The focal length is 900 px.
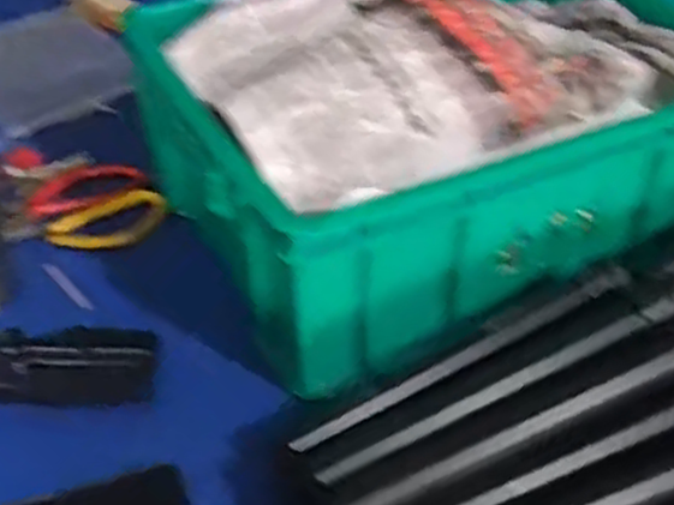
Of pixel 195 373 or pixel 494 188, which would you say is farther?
pixel 195 373

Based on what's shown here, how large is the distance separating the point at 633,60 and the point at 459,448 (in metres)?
0.34

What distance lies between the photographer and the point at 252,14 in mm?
662

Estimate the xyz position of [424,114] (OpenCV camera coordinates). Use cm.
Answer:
(5.6, -8.8, 57.9)

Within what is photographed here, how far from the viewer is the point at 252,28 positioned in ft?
2.16

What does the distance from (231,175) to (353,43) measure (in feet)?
0.43

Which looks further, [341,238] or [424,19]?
[424,19]

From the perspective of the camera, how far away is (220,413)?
57.3 cm

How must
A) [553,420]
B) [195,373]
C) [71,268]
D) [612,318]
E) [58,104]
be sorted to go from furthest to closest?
[58,104] → [71,268] → [195,373] → [612,318] → [553,420]

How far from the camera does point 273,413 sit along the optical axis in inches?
22.58

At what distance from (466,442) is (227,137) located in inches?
9.07

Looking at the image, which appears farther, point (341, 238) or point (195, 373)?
point (195, 373)

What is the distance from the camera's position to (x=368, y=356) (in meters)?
0.58

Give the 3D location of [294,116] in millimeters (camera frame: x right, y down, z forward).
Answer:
(-25, -82, 554)

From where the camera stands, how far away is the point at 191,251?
27.74 inches

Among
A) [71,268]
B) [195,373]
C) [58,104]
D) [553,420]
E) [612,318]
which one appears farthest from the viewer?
[58,104]

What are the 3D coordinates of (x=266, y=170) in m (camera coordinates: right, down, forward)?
(-0.041, -0.047, 0.531)

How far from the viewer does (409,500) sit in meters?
0.46

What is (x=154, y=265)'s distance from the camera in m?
0.69

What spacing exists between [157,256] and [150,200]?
2.19 inches

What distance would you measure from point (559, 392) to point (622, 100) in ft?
0.82

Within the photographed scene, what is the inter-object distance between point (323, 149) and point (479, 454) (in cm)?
20.6

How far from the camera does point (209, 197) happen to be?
0.57 metres
